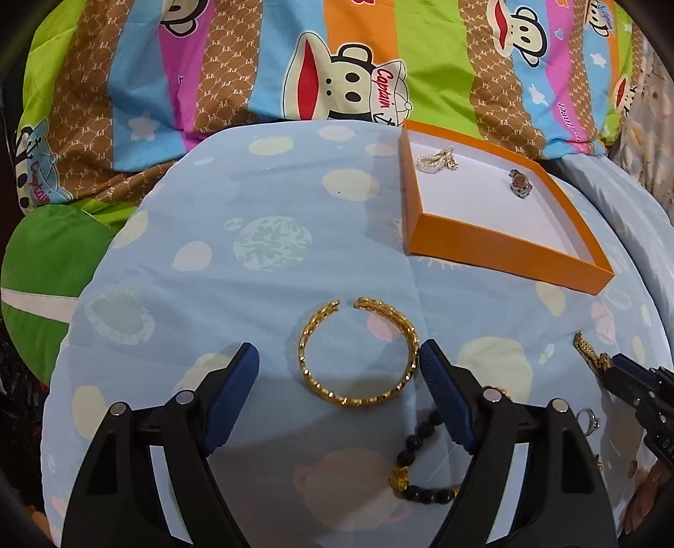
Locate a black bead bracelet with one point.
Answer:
(421,463)

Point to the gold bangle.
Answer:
(358,352)

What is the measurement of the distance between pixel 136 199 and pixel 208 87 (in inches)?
9.25

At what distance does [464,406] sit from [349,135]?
0.302m

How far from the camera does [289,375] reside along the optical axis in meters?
0.113

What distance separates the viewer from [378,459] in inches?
3.56

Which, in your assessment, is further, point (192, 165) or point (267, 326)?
point (192, 165)

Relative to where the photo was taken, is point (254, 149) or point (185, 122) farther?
point (185, 122)

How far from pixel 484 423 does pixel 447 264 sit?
0.117 metres

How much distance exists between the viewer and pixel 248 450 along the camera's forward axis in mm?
89

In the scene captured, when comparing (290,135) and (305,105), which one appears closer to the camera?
(290,135)

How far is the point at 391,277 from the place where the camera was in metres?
0.152

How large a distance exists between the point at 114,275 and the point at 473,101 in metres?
0.580

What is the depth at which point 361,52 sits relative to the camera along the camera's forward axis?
0.314m

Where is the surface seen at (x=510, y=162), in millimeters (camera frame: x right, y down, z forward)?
(235, -150, 269)

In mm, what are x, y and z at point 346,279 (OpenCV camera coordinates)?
(6, 3, 150)

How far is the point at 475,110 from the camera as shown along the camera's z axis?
1.171ft

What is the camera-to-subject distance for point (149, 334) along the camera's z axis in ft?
0.383

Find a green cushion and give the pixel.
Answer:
(46,269)

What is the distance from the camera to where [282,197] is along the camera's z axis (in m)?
0.194
